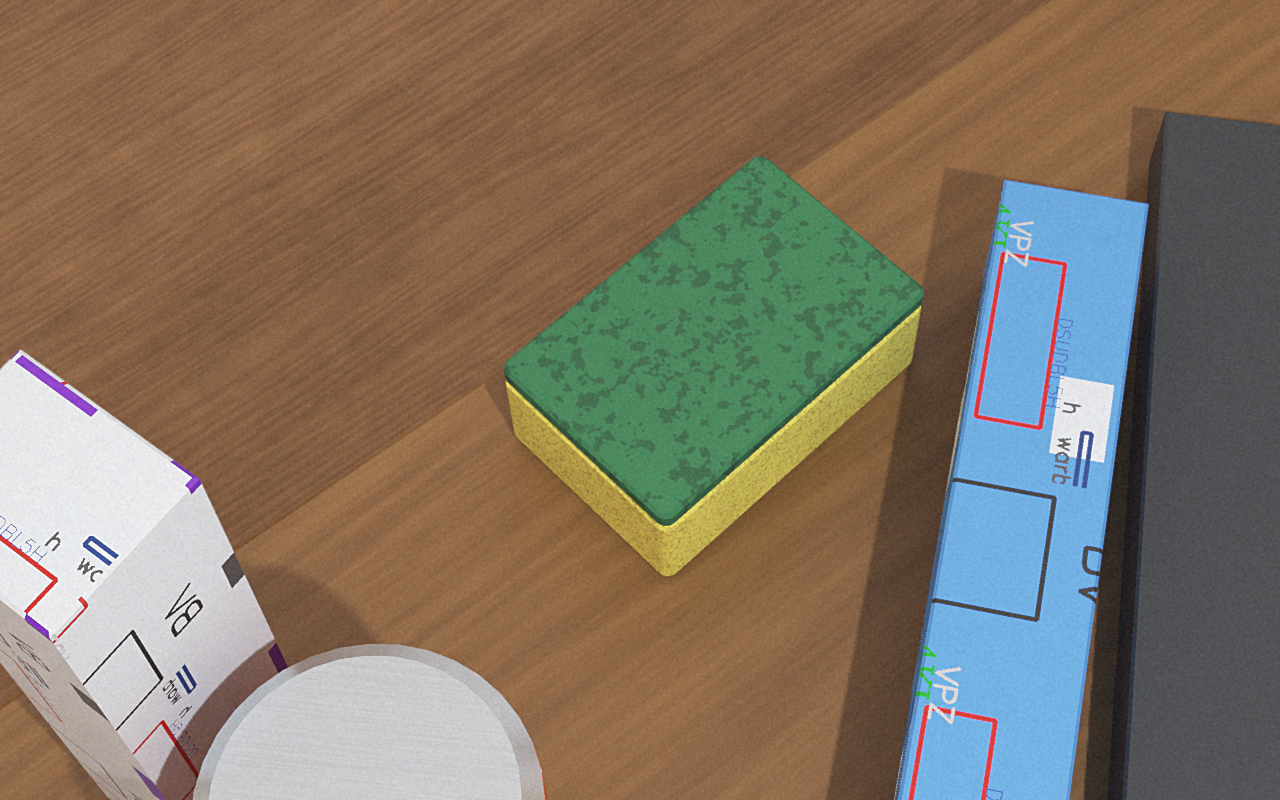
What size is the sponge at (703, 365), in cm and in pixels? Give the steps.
True size ≈ 9.8 cm
Edges: (569, 486), (854, 231)
Size in pixels = √((854 - 569)² + (486 - 231)²) = 382 px
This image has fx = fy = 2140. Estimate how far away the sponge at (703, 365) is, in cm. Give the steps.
Depth = focal length · true size / size in pixels = 2140 · 9.8 / 382 = 54.9 cm
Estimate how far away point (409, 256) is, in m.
1.549
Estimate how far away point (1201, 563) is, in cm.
51.7
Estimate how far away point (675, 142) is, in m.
1.590
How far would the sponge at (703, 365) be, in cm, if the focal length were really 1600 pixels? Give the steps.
Depth = focal length · true size / size in pixels = 1600 · 9.8 / 382 = 41.0 cm
